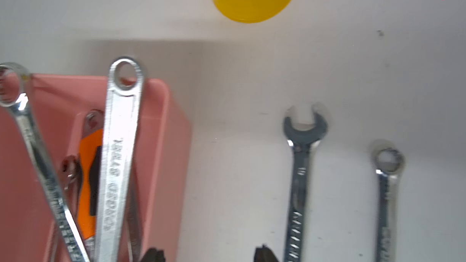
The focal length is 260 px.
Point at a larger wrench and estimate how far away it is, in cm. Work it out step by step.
Location: (123, 93)
Opposite edges: (99, 176), (130, 179)
Size in pixels = sqrt((130 - 99)^2 + (179 - 176)^2) = 31 px
True size ≈ 2.3 cm
Distance = focal length * true size / size in pixels = 260 * 2.3 / 31 = 19.3 cm
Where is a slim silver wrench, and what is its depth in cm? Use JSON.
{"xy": [8, 80], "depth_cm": 21.3}
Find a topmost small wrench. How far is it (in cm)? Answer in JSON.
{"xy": [304, 139], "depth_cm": 22.8}
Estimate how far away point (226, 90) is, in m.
0.260
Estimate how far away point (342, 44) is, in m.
0.245
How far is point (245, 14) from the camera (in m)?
0.260
